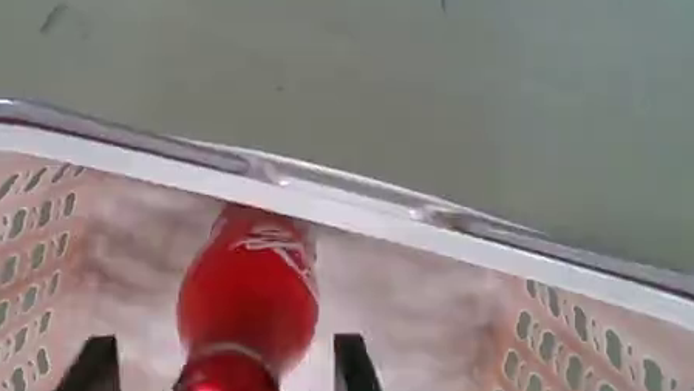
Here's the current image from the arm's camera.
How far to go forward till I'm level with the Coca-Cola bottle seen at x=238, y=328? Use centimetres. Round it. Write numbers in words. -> Two centimetres
